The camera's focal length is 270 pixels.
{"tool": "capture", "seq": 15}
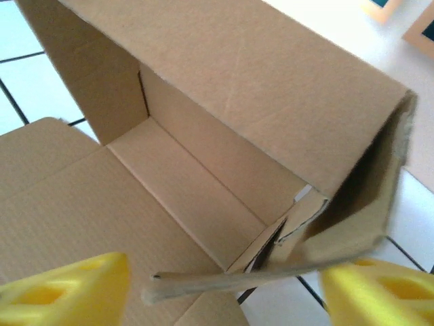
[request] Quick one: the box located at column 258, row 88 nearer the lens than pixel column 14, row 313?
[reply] No
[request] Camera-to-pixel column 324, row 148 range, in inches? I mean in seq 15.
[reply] 2.9 inches
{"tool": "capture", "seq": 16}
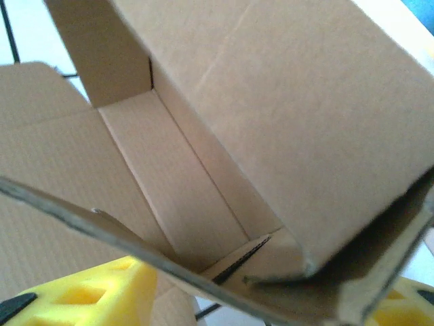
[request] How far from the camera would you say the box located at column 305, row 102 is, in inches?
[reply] 2.1 inches
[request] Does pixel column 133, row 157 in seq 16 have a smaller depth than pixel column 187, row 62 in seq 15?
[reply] No
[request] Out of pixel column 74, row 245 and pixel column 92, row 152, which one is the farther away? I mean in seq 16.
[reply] Pixel column 92, row 152
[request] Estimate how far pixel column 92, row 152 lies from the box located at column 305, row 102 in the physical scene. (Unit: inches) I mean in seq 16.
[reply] 6.9 inches
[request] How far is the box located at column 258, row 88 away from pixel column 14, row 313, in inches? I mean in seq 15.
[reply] 3.2 inches
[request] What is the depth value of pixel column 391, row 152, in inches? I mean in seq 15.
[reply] 3.0 inches
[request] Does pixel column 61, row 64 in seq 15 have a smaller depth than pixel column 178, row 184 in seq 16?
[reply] Yes
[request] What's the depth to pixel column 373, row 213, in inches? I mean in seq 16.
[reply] 1.9 inches
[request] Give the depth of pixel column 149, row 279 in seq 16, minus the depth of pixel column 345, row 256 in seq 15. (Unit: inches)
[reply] 0.9 inches
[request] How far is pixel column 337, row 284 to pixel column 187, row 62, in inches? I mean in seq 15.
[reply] 3.2 inches
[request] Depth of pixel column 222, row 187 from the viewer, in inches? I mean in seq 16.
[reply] 8.4 inches
